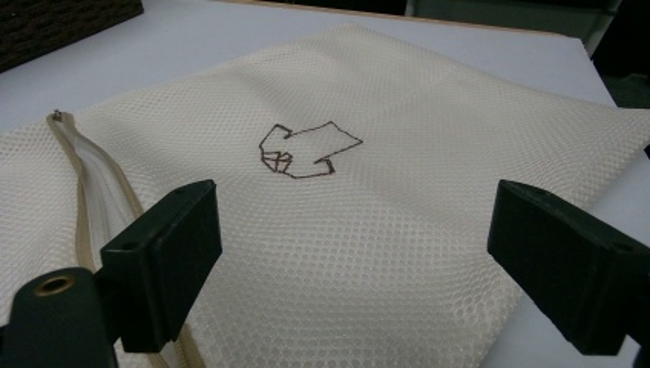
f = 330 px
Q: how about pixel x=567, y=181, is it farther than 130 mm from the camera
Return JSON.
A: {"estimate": true}
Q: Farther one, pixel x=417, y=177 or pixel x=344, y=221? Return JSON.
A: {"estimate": "pixel x=417, y=177"}
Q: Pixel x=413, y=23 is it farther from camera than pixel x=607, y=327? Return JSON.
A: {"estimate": true}
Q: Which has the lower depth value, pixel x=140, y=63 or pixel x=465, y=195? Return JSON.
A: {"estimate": "pixel x=465, y=195"}
